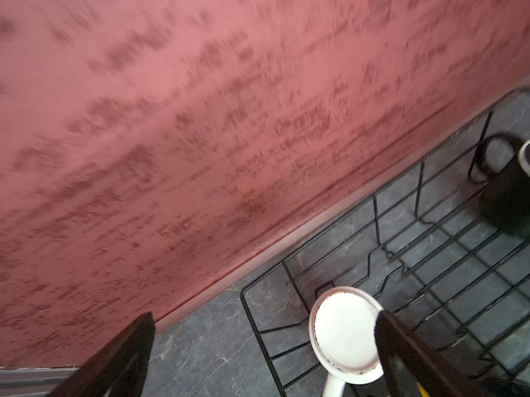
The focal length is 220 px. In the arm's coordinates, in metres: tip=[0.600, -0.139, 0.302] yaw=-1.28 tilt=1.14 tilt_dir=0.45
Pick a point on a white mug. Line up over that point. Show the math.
White mug: at (344, 336)
Spot straight below the gripper: (317, 355)
Offset right in the picture ~ 0.029 m
Offset up in the picture ~ 0.013 m
Picture right, in the arm's axes = (cos(yaw), sin(yaw)) = (cos(-1.28), sin(-1.28)) = (0.287, -0.958)
Picture up, in the arm's axes = (-sin(yaw), cos(yaw)) = (0.958, 0.287)
Move = offset right * picture right + offset up * picture up = 0.029 * (0.287, -0.958) + 0.013 * (0.958, 0.287) = (0.021, -0.024) m
New position = tip + move = (0.600, -0.139) + (0.021, -0.024) = (0.621, -0.163) m
Length of the move = sqrt(0.021**2 + (-0.024)**2) = 0.032 m
Lined up before moving (within 0.02 m)? 0.032 >= 0.02, so no
